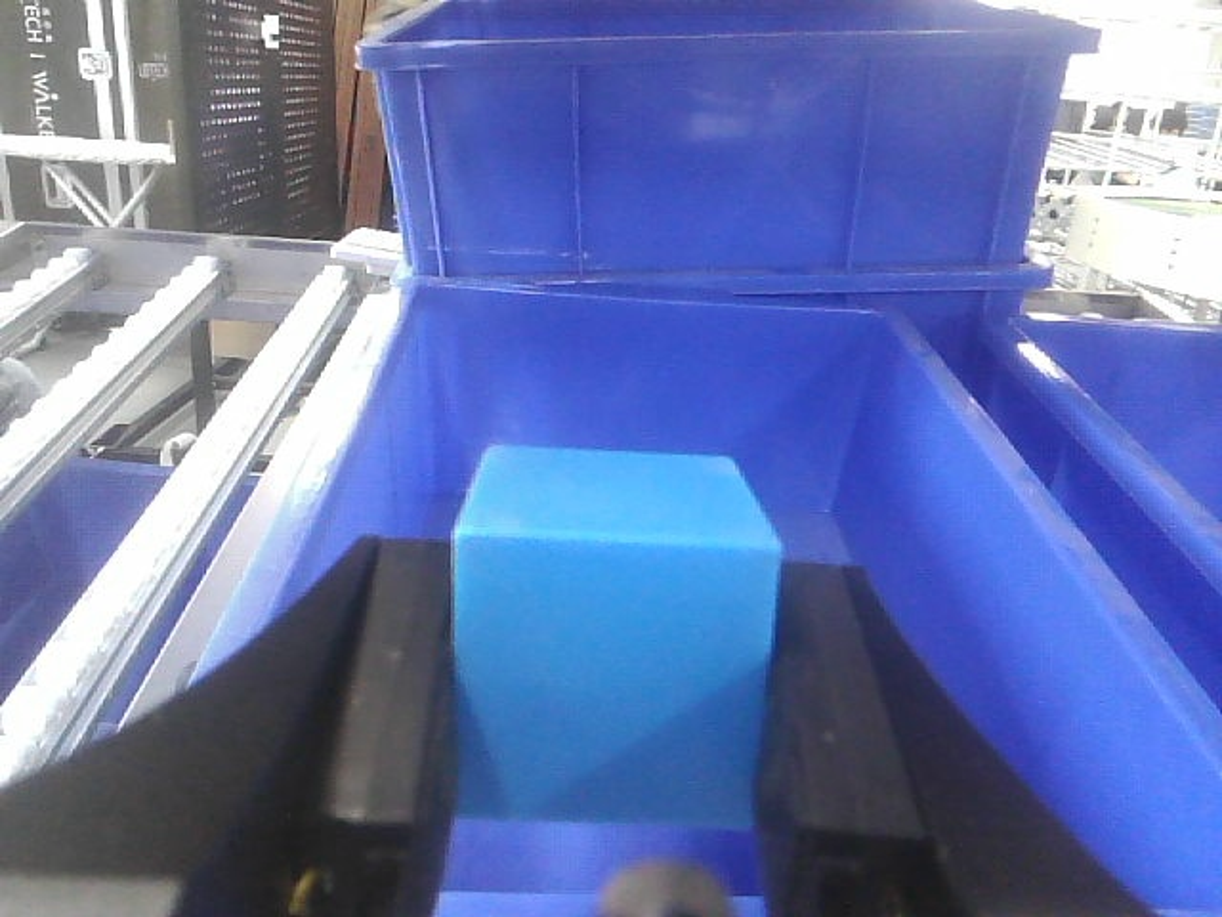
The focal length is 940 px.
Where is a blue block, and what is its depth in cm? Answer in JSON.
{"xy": [615, 652], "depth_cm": 10.2}
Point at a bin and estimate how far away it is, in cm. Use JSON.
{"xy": [955, 554], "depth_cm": 51.0}
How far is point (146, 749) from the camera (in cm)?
7.2
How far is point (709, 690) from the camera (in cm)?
10.4
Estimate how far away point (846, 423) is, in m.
0.683
